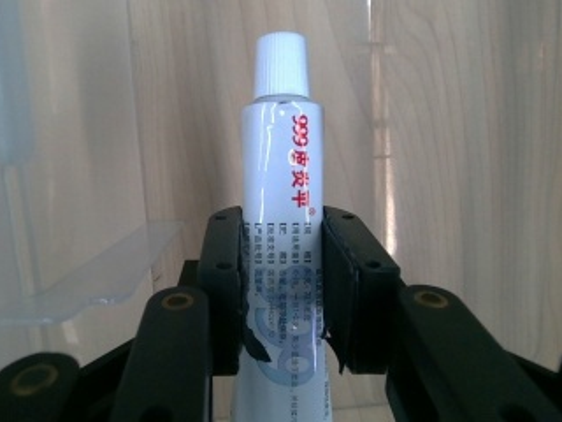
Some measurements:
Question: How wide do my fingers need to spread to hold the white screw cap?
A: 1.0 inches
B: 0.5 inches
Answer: B

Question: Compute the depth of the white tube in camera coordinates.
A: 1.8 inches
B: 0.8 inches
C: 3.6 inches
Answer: C

